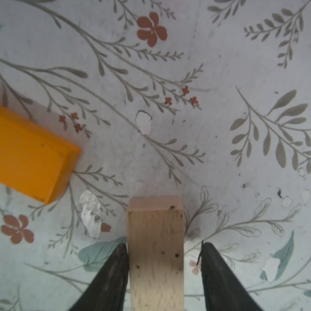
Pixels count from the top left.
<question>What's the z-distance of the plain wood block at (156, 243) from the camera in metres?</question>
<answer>0.089 meters</answer>
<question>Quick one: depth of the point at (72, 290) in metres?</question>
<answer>0.114 meters</answer>
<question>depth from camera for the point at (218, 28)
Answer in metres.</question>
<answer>0.085 meters</answer>
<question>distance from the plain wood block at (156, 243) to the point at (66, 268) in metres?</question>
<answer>0.063 meters</answer>
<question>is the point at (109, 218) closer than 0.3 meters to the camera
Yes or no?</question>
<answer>yes</answer>
